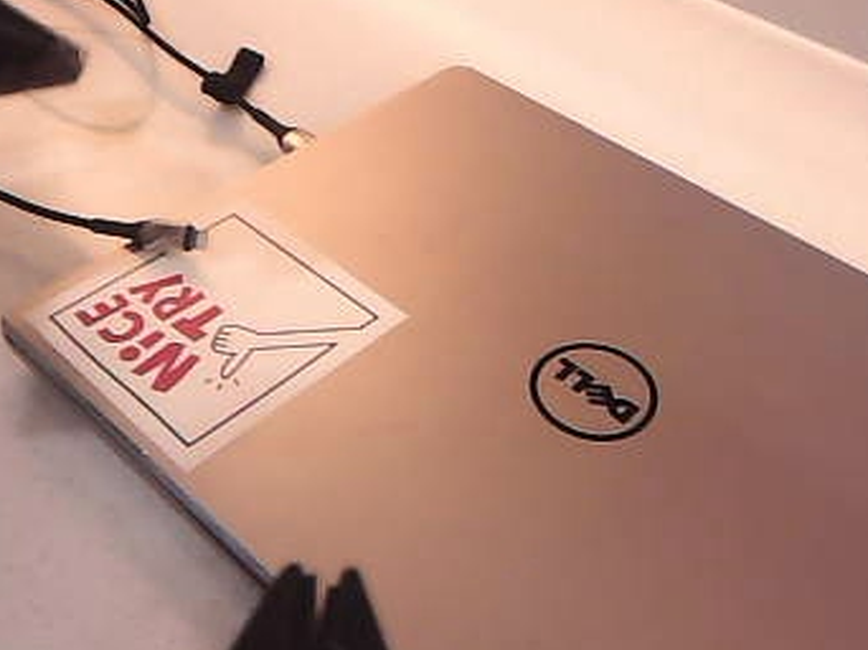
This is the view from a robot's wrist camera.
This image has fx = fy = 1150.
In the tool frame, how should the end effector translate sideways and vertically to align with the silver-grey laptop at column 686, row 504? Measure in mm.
78 millimetres right and 173 millimetres down.
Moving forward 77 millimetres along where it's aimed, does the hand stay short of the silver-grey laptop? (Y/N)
Y.
